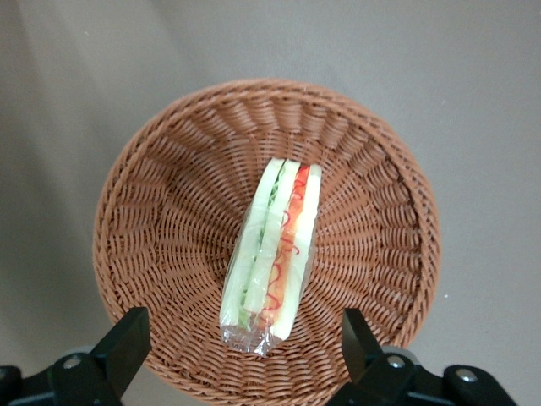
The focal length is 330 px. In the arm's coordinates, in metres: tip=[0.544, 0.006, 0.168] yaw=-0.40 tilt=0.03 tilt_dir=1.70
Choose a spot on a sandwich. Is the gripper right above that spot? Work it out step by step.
Sandwich: at (275, 254)
Where the gripper would land: (255, 274)
Error right in the picture ≈ 0.012 m
Error up in the picture ≈ 0.010 m
Picture right, in the arm's axes = (cos(yaw), sin(yaw)) = (cos(-0.40), sin(-0.40)) = (0.921, -0.389)
Picture up, in the arm's axes = (-sin(yaw), cos(yaw)) = (0.389, 0.921)
Move = error right × picture right + error up × picture up = 0.012 × (0.921, -0.389) + 0.010 × (0.389, 0.921) = (0.015, 0.005) m
Goal = tip + move = (0.544, 0.006) + (0.015, 0.005) = (0.559, 0.011) m
Length of the move = √(0.015² + 0.005²) = 0.016 m
Lined up (within 0.02 m)? 0.016 < 0.02, so yes
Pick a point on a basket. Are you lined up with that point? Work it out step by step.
Basket: at (169, 211)
Where the gripper would land: (255, 274)
Error right in the picture ≈ -0.089 m
Error up in the picture ≈ 0.029 m
Picture right, in the arm's axes = (cos(yaw), sin(yaw)) = (cos(-0.40), sin(-0.40)) = (0.921, -0.389)
Picture up, in the arm's axes = (-sin(yaw), cos(yaw)) = (0.389, 0.921)
Move = error right × picture right + error up × picture up = -0.089 × (0.921, -0.389) + 0.029 × (0.389, 0.921) = (-0.071, 0.061) m
Goal = tip + move = (0.544, 0.006) + (-0.071, 0.061) = (0.473, 0.067) m
Length of the move = √((-0.071)² + 0.061²) = 0.094 m
Lined up (within 0.02 m)? 0.094 ≥ 0.02, so no
